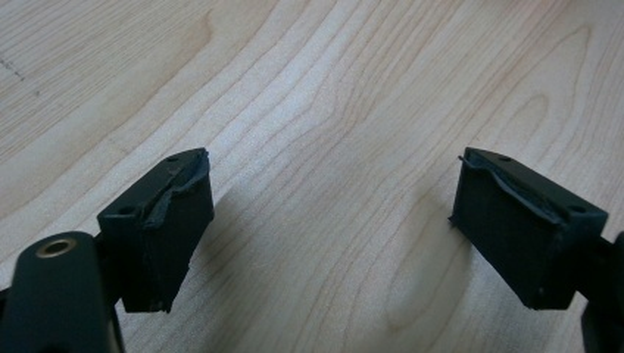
So how far away from us is point (318,215) in this picture? [centimetres]

10.0

How far from the camera would you say point (293,111) is? [centimetres]

11.6

Is the gap between the camera and point (168,68) smaller than 30 cm? True or false?

True

Looking at this photo, what's the depth of point (420,256)? [centimetres]

9.5

i need the depth for point (543,333)
[centimetres]

8.6

Estimate the distance from the camera to point (15,113). [centimetres]

11.5

Determine the distance from point (543,333) to point (168,68). [centimetres]

15.2

Determine the distance from point (318,215) to point (293,111). [centimetres]

4.0

